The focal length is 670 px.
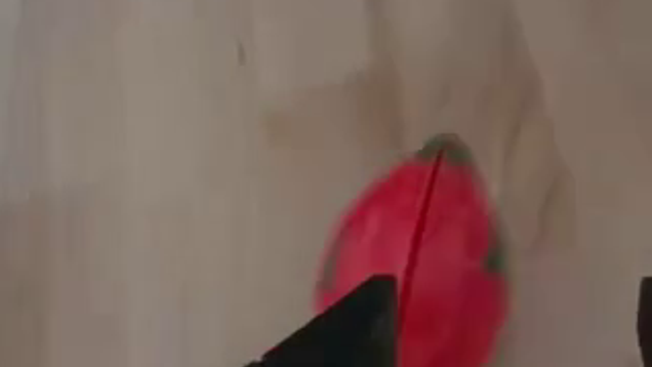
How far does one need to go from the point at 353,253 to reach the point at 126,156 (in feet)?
0.39

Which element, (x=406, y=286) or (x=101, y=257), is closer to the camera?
(x=406, y=286)

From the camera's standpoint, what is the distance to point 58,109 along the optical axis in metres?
0.27

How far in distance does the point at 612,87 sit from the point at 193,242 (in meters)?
0.15

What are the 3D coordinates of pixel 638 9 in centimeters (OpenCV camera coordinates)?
(11.7, -6.6, 23.3)

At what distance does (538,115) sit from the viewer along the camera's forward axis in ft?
0.73

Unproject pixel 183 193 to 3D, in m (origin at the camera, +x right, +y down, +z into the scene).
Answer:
(-0.047, 0.004, 0.242)

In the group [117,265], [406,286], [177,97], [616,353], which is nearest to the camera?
[406,286]

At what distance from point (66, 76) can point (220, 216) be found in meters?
0.10

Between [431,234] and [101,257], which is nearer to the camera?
[431,234]

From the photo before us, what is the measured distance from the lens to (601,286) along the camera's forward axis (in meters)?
0.19

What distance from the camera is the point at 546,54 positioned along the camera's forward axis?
0.765 feet

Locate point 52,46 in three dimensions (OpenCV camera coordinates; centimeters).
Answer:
(-10.6, -5.5, 29.2)

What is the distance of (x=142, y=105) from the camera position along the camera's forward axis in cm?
26.6

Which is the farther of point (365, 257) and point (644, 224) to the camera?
point (644, 224)

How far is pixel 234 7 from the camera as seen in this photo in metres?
0.28

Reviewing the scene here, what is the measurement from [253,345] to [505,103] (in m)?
0.12

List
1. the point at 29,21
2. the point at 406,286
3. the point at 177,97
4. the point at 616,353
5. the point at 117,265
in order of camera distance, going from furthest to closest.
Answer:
1. the point at 29,21
2. the point at 177,97
3. the point at 117,265
4. the point at 616,353
5. the point at 406,286

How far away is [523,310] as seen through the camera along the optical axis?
0.630 ft

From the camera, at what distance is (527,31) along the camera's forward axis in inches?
9.46

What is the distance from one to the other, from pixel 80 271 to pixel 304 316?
7.9cm

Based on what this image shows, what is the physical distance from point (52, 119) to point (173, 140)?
5.1cm

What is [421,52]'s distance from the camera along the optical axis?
0.25 meters
